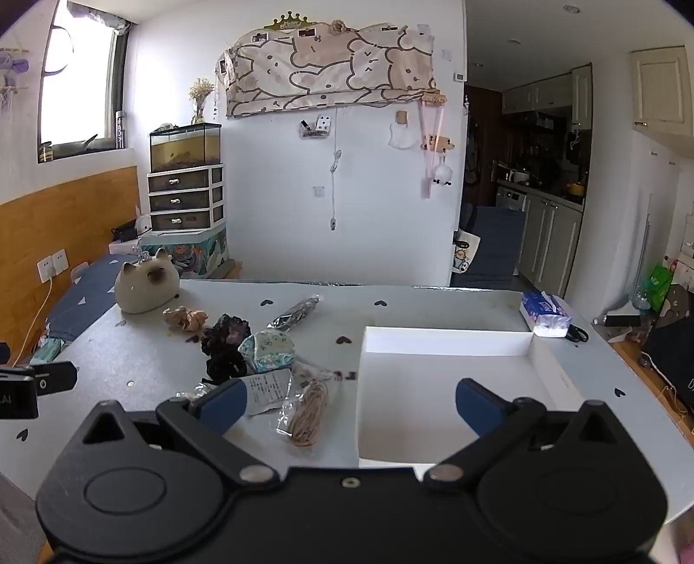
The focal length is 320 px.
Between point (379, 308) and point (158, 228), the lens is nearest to point (379, 308).
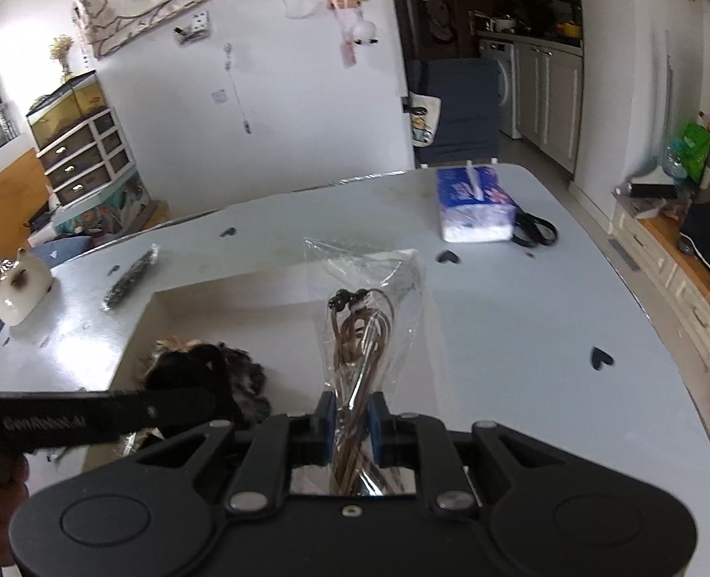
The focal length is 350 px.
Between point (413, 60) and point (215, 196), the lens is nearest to point (413, 60).
